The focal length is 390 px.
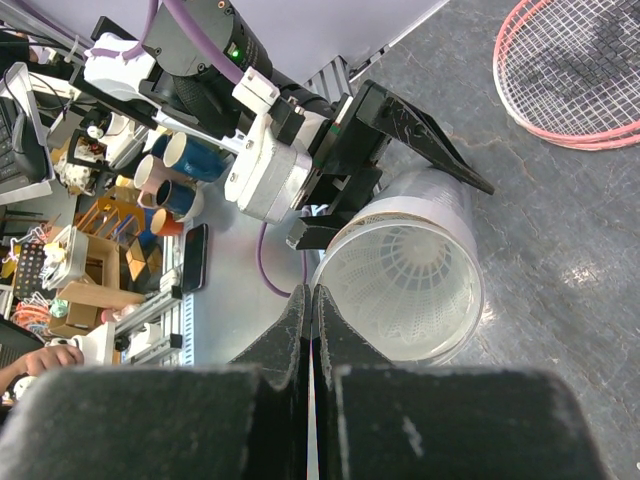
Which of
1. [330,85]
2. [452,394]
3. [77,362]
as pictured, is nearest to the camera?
[452,394]

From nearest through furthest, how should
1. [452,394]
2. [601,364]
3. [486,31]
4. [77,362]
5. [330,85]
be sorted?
[452,394] < [601,364] < [486,31] < [330,85] < [77,362]

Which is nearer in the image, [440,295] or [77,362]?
[440,295]

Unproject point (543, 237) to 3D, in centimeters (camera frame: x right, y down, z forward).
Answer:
(24.5, -0.4, 42.2)

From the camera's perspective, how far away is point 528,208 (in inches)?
17.37

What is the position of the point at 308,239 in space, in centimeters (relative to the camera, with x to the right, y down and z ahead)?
(-0.7, -0.1, 27.9)

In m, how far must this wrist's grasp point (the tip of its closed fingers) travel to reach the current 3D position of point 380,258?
0.051

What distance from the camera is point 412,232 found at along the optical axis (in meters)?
0.179

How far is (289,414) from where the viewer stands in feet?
0.153

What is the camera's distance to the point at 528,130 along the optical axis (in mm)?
455

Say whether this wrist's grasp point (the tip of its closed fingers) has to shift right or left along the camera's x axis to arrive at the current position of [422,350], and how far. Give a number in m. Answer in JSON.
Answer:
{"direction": "right", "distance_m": 0.049}

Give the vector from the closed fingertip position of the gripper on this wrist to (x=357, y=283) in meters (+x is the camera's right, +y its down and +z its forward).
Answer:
(0.021, -0.001, 0.036)

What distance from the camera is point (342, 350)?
86 millimetres

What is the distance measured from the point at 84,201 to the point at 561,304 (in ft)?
15.264

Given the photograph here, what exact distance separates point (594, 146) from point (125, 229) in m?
3.098

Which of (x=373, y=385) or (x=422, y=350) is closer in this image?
(x=373, y=385)

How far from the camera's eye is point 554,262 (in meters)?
0.408

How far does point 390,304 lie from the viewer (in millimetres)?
188

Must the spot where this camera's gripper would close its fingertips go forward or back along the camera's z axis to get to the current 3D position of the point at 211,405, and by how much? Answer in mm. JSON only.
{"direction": "back", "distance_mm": 117}

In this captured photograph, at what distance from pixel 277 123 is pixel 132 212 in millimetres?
3112

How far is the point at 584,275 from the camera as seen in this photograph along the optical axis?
0.387 metres

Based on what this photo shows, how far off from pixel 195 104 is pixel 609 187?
405 mm

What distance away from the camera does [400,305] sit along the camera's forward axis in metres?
0.188

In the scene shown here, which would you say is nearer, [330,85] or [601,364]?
[601,364]

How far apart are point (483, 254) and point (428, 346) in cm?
32.0

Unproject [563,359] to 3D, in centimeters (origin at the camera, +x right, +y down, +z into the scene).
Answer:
(24.0, 11.6, 37.8)

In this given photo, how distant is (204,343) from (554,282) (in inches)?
23.77
